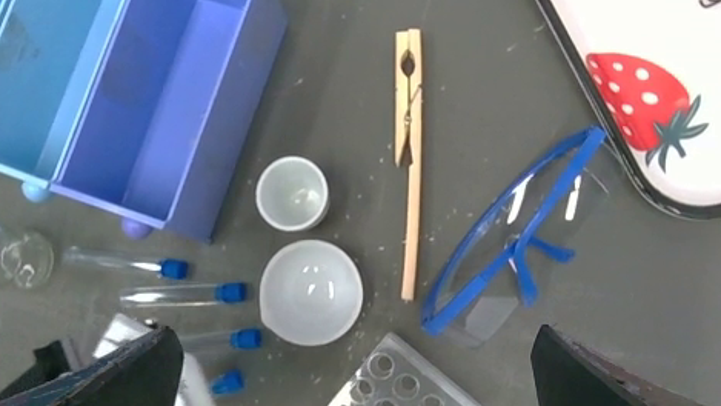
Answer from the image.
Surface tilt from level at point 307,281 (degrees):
9 degrees
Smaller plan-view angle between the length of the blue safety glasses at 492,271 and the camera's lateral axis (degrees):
47 degrees
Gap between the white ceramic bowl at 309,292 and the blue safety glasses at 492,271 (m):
0.037m
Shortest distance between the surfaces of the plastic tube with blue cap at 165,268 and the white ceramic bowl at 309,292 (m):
0.058m
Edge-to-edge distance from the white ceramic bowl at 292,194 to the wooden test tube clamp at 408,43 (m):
0.045m
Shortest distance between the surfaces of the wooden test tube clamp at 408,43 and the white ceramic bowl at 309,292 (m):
0.025m
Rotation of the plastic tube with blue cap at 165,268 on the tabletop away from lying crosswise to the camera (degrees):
8 degrees
